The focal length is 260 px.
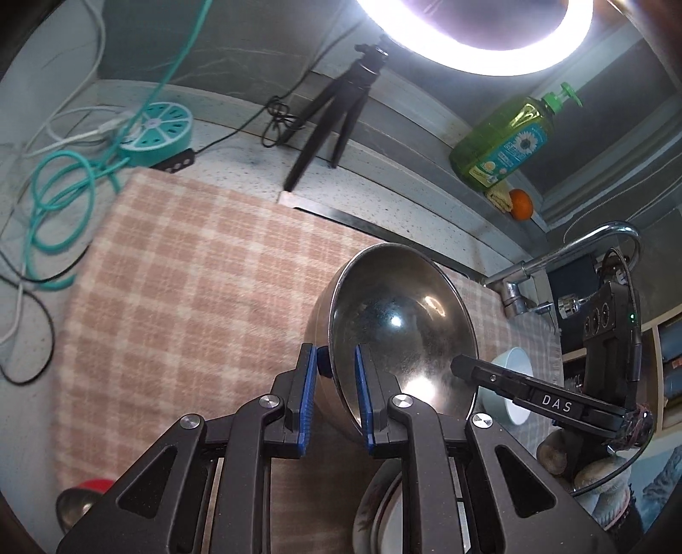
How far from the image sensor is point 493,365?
0.546 feet

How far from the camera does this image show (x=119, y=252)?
0.559ft

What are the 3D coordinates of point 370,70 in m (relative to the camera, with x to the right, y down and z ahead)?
(0.035, -0.219, 0.203)

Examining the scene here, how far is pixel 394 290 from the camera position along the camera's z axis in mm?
192

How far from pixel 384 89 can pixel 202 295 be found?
0.436 metres

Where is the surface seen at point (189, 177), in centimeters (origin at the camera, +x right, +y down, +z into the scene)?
(-17.9, -12.9, 26.4)

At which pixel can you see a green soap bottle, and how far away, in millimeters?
(507,141), 301 millimeters

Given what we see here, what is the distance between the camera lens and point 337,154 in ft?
1.153

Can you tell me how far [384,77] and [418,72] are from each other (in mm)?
64

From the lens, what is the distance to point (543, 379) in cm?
42.3

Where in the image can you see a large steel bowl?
[400, 323]

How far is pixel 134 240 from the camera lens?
18.2 centimetres

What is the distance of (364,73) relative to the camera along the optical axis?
8.14 inches

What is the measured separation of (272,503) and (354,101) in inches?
15.75

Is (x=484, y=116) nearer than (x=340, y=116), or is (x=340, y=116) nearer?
(x=340, y=116)

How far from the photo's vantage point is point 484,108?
374mm

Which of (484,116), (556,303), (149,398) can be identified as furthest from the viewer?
(556,303)

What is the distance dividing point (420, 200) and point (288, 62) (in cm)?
31.8

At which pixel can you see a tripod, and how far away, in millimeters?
(336, 114), 247 millimeters

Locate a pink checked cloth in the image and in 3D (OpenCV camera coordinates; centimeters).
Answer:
(183, 281), at (-12.9, -0.2, 19.5)

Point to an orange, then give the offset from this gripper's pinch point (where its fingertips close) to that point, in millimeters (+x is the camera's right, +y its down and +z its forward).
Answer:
[521,203], offset (399, -206, 314)

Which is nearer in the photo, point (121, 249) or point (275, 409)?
point (275, 409)
